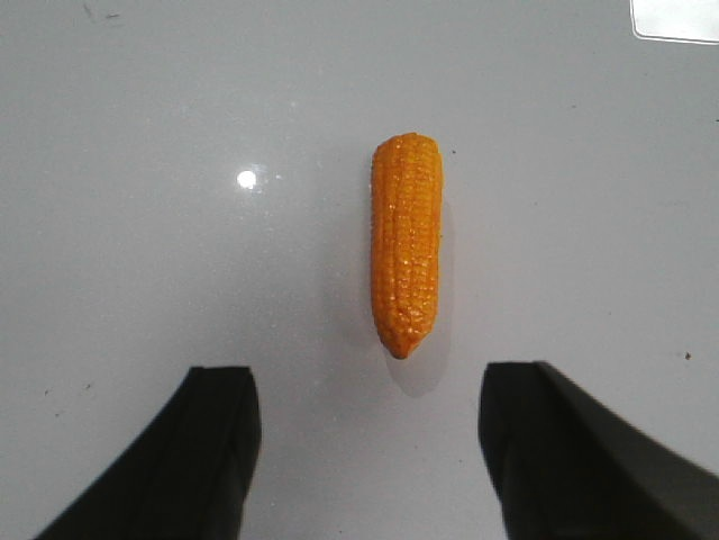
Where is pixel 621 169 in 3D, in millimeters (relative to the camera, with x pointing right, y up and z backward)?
(176, 58, -369)

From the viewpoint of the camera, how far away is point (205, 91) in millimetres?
396

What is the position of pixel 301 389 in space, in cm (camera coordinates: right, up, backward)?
(-3.1, -7.5, -31.3)

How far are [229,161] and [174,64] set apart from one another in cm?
9.4

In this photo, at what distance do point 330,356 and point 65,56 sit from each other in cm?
29.7

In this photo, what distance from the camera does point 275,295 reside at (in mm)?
336

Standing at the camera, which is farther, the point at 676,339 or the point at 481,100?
the point at 481,100

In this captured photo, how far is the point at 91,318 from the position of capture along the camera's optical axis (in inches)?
12.99

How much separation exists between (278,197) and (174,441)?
0.28 m

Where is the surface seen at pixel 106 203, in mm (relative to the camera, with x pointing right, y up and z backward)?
(-162, 35, -360)

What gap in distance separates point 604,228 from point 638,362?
0.09 m

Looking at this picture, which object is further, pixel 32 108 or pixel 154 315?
pixel 32 108

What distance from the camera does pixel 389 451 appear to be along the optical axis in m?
0.30

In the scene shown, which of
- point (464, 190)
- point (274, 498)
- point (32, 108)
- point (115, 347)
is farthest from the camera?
point (32, 108)

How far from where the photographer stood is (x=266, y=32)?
41.7cm

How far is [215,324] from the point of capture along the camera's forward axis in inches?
12.93

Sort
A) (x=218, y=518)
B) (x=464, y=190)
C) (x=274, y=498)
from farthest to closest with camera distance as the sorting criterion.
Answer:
1. (x=464, y=190)
2. (x=274, y=498)
3. (x=218, y=518)

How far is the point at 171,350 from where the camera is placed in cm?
32.2

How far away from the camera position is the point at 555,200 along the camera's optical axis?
360 mm

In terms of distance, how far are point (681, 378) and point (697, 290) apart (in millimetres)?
57

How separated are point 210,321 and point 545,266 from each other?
20.6 cm

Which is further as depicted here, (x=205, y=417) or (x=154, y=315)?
(x=154, y=315)

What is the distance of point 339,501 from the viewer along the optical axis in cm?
29.1
